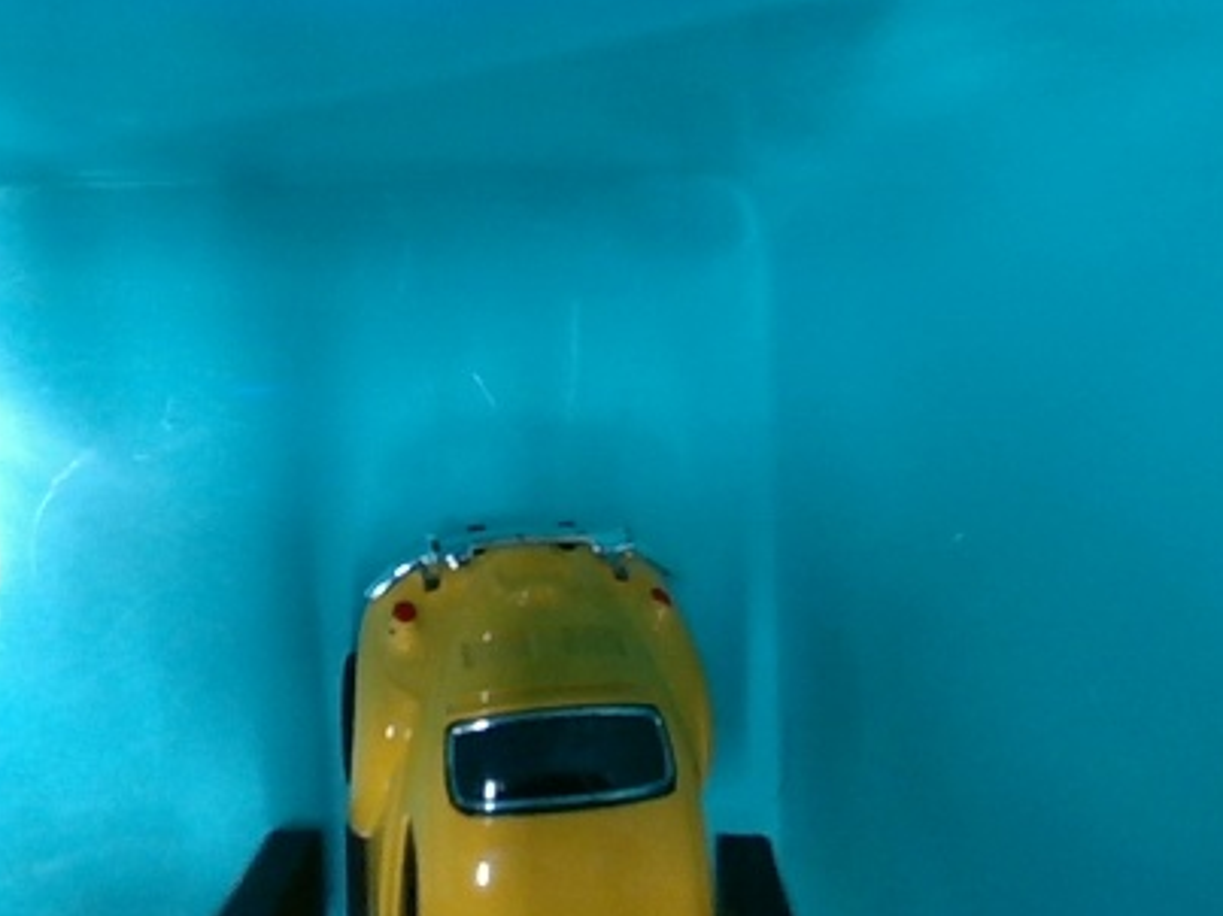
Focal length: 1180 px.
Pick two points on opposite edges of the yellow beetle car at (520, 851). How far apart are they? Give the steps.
Physical size ≈ 4.3 cm
Opposite edges: (351, 854), (712, 849)
Size in pixels = √((712 - 351)² + (854 - 849)²) = 361 px
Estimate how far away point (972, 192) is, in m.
0.126
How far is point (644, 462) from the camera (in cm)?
16.3
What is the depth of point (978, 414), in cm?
13.1
